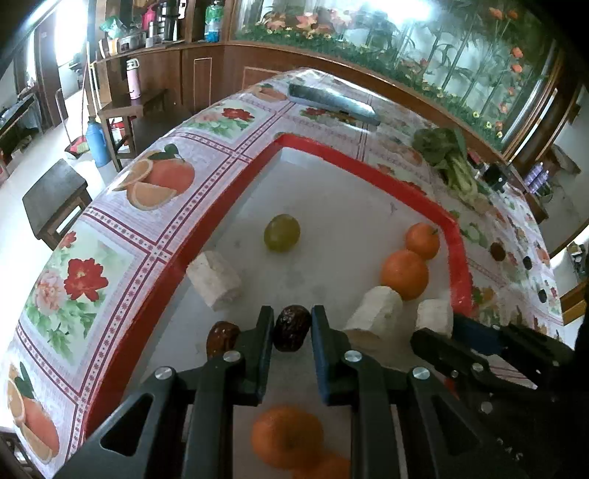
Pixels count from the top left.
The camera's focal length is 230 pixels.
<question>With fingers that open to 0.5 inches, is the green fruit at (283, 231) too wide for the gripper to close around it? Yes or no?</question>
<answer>yes</answer>
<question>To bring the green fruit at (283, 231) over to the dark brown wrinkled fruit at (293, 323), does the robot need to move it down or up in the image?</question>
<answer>down</answer>
